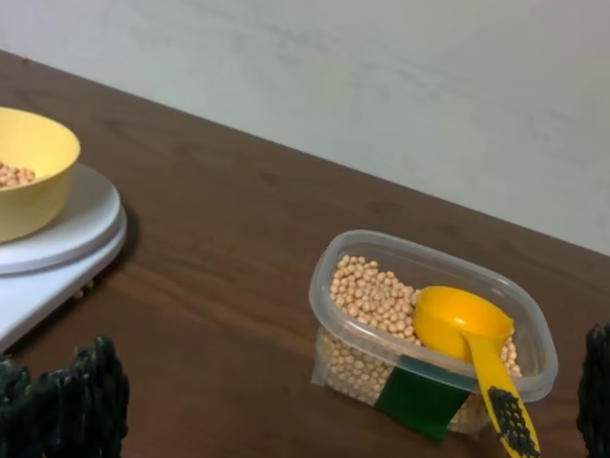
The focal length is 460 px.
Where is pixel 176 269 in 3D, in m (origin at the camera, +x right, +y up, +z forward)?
(-0.100, -0.032, 0.372)

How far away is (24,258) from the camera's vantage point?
293 millimetres

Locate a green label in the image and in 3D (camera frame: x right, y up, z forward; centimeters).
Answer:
[416, 396], at (6.8, -10.1, 27.3)

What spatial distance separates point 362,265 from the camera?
0.33 meters

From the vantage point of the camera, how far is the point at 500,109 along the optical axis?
55.7 centimetres

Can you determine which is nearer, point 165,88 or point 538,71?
point 538,71

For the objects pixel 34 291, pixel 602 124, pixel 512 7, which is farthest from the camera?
pixel 602 124

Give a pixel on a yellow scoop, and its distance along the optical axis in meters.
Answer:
[469, 337], 0.269 meters

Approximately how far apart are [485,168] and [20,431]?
0.61 metres

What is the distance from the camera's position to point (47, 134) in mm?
341

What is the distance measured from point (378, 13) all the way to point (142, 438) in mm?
491

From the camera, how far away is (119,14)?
0.60 m

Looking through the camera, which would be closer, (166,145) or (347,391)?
(347,391)

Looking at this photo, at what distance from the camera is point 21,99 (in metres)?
0.57

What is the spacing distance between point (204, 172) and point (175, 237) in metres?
0.13

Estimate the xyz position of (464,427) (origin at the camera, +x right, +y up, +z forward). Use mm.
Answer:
(101, -126, 283)

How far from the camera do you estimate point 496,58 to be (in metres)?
0.53

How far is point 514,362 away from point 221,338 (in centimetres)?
19.6

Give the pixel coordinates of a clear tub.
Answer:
(374, 351)

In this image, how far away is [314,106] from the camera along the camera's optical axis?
599 mm
